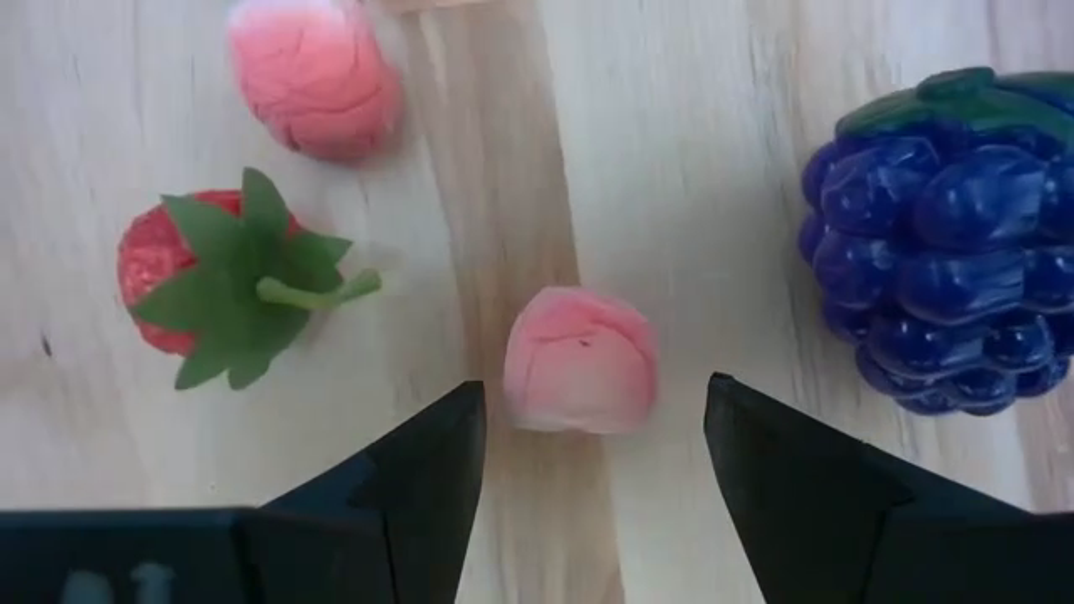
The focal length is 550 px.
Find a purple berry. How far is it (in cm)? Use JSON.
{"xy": [940, 252], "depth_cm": 7.9}
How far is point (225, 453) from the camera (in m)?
0.12
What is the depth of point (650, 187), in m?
0.12
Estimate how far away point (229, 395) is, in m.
0.12
